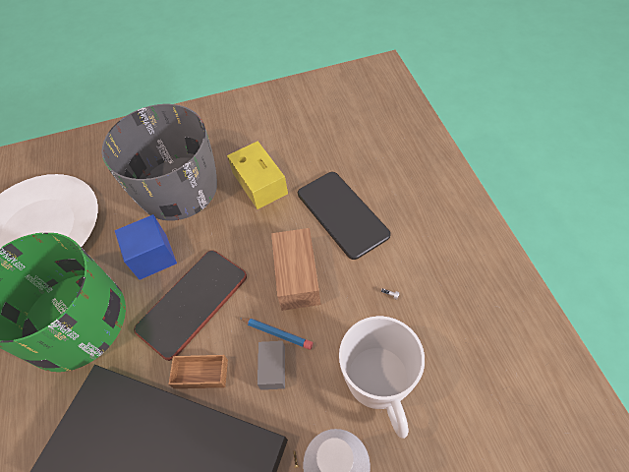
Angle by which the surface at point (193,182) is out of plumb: 4 degrees
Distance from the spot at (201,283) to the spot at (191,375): 5in
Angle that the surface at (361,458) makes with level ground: 61 degrees
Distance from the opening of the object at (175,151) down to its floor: 4in
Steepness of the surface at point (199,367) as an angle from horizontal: 1 degree
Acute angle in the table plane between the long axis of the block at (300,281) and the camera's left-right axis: 83 degrees
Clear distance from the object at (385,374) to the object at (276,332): 2in
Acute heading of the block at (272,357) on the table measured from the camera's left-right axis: 88 degrees
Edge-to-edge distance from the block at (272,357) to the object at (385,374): 3in
